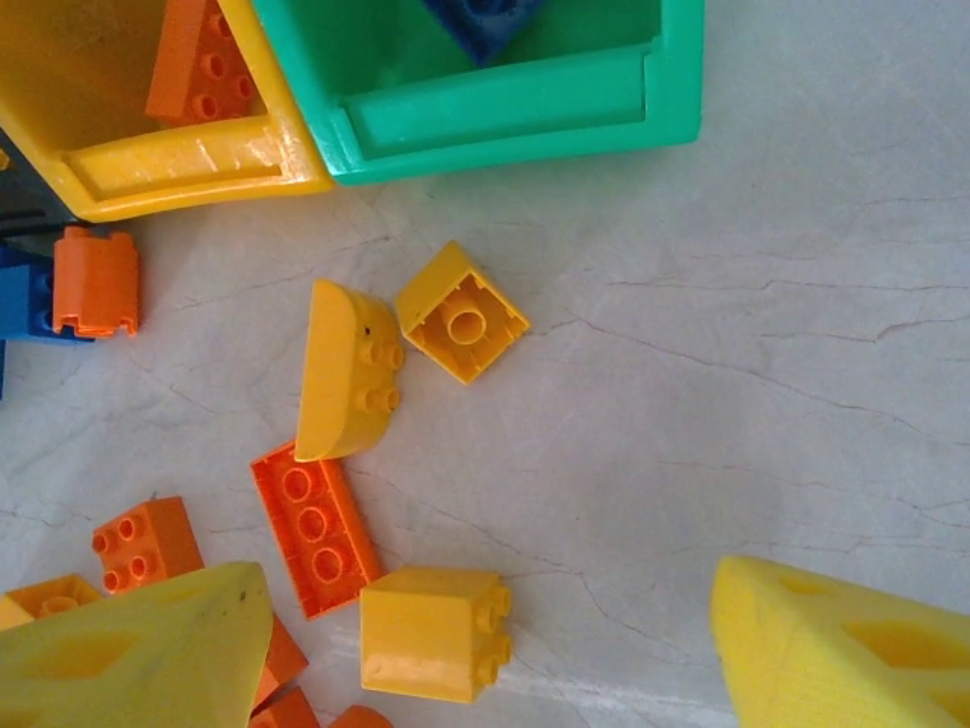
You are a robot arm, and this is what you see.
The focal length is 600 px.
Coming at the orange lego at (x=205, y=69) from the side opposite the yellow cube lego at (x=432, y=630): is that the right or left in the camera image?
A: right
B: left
B
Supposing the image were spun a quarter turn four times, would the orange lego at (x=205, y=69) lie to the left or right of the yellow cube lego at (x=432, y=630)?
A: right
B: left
B
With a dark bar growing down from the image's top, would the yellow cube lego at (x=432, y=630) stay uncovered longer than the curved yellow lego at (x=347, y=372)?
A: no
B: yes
B
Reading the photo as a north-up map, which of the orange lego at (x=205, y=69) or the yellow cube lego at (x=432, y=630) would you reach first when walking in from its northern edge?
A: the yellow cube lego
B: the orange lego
B
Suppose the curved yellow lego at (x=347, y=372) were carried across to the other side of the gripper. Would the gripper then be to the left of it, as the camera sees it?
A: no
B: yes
B
